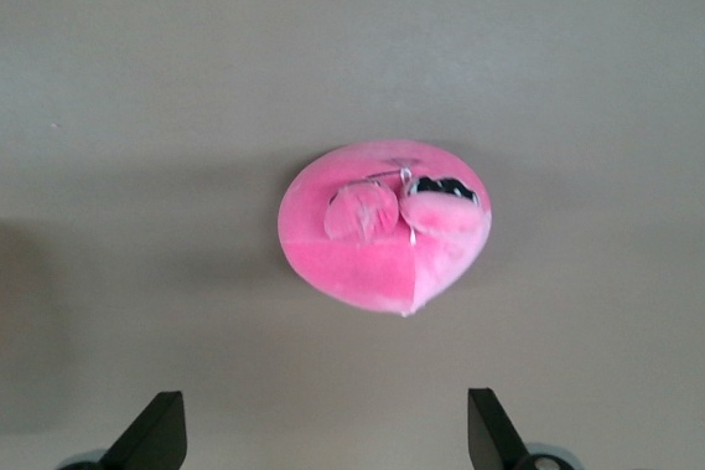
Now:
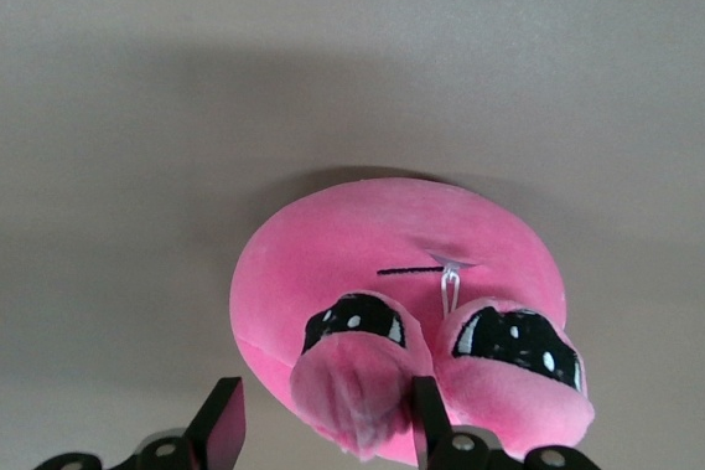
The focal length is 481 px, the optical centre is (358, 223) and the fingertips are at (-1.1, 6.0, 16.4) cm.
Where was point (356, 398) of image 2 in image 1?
[358, 206]
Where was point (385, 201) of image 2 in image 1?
[366, 147]
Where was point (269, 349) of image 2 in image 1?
[308, 237]
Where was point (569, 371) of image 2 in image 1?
[469, 196]
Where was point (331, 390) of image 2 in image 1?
[345, 210]
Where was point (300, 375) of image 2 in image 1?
[328, 214]
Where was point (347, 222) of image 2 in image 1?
[345, 158]
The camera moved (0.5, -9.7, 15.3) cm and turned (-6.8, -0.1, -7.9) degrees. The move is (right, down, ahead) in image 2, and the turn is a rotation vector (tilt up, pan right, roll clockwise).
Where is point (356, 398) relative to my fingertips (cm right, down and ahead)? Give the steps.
In image 1: (358, 206)
Lens distortion: small
Corrected for the turn = (358, 206) rotated by (6.8, 0.1, 7.9) degrees = (365, 149)
Disparity in y = 149 - 398 = -249 px
Pixels from centre = 149 - 223 = -74 px
Depth = (focal length * move down - pixels from centre * move ahead) / disparity = (481 * (-9.7) - (-74) * 15.3) / (-249) = (-4665.7 - (-1132.2)) / (-249) = -3533.5 / (-249) = 14.2 cm
Right of the camera = (x - centre x) * depth / focal length = (356 - 358) * 14.2 / 481 = -0.1 cm
Down from the camera = (y - centre y) * depth / focal length = (398 - 223) * 14.2 / 481 = 5.2 cm
Offset = (right, down, depth) - fingertips = (-0.1, 5.2, 14.2) - (-1.1, 6.0, 16.4) = (1.0, -0.8, -2.2) cm
If I closed now, would that point be between the fingertips? maybe
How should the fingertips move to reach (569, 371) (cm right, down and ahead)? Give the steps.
In image 1: (469, 196)
Lens distortion: small
Corrected for the turn = (469, 196) rotated by (6.8, 0.1, 7.9) degrees = (478, 154)
Disparity in y = 154 - 371 = -217 px
Pixels from centre = 154 - 223 = -69 px
Depth = (focal length * move down - pixels from centre * move ahead) / disparity = (481 * (-9.7) - (-69) * 15.3) / (-217) = (-4665.7 - (-1055.7)) / (-217) = -3610 / (-217) = 16.6 cm
Right of the camera = (x - centre x) * depth / focal length = (569 - 358) * 16.6 / 481 = 7.3 cm
Down from the camera = (y - centre y) * depth / focal length = (371 - 223) * 16.6 / 481 = 5.1 cm
Offset = (right, down, depth) - fingertips = (7.3, 5.1, 16.6) - (-1.1, 6.0, 16.4) = (8.4, -0.9, 0.2) cm
If I closed now, would that point be between the fingertips? no
